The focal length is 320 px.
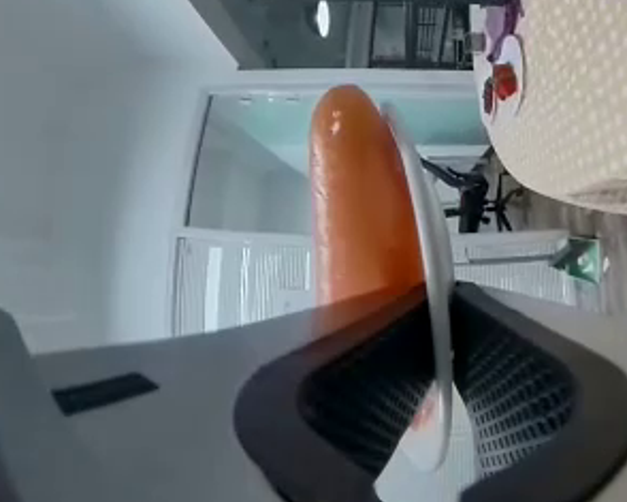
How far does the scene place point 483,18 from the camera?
0.550 metres

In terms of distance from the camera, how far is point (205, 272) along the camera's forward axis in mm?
2004

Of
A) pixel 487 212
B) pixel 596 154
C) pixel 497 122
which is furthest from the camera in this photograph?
pixel 487 212

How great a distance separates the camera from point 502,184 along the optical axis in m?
2.387

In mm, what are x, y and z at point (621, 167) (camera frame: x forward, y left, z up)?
(177, -246, 50)

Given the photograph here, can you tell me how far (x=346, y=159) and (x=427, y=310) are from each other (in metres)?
0.057

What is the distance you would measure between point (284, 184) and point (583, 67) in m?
2.957

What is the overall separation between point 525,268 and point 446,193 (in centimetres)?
132.7

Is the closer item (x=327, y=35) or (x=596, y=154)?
(x=596, y=154)

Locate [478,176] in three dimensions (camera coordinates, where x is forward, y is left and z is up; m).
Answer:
(2.338, -1.307, 0.554)

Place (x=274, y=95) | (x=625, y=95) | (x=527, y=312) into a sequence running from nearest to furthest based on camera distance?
1. (x=527, y=312)
2. (x=625, y=95)
3. (x=274, y=95)

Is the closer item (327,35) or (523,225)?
(523,225)

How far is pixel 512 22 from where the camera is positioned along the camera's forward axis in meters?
0.348

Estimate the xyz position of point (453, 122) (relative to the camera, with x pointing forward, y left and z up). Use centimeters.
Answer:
(196.5, -93.1, 86.0)

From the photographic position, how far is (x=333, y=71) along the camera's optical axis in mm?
1770

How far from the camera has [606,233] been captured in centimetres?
104.2

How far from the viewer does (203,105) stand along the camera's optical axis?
204.2cm

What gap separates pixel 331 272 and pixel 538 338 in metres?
0.075

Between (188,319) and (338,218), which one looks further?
(188,319)

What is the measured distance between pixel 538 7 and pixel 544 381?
448 mm

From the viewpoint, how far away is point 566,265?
133.2 cm

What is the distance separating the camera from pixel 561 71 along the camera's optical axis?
238 millimetres

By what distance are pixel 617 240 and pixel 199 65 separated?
262.9 cm
